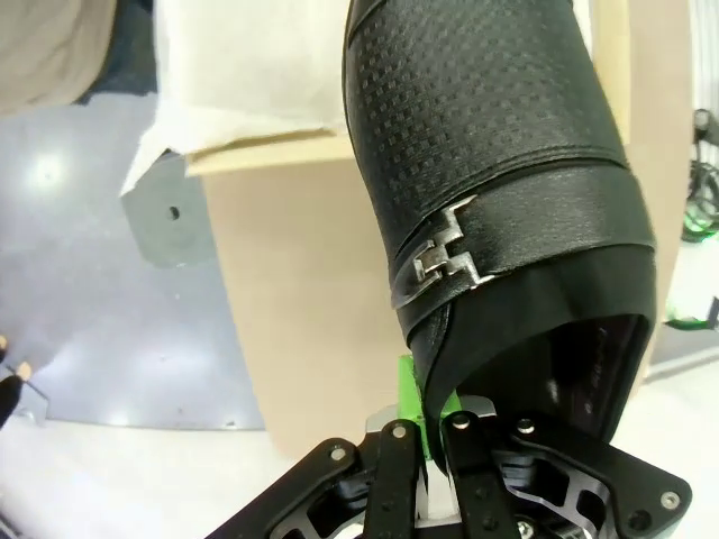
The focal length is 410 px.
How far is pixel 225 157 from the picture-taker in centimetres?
28.6

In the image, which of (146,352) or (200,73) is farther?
(146,352)

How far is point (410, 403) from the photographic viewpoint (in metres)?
0.126

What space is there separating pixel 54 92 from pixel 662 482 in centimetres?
64.5

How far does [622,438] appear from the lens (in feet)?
4.613

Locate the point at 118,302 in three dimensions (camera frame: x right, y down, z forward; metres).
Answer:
(-0.995, 0.108, 1.470)

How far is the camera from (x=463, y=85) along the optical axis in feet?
0.335

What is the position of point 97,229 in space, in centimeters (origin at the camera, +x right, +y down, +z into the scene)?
(-101.2, -18.0, 133.2)

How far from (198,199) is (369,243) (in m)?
0.642

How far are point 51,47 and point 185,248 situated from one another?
673 millimetres

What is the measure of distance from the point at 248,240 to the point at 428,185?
0.345 metres

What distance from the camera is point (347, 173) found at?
1.317 feet

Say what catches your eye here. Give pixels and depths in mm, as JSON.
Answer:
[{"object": "shoe", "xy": [494, 201], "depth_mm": 99}]

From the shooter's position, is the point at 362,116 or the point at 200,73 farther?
the point at 200,73

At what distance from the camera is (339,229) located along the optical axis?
1.396ft

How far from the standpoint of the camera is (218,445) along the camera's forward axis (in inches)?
70.25

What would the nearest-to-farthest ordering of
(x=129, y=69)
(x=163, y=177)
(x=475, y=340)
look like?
(x=475, y=340)
(x=129, y=69)
(x=163, y=177)

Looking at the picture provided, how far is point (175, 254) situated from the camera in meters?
0.964
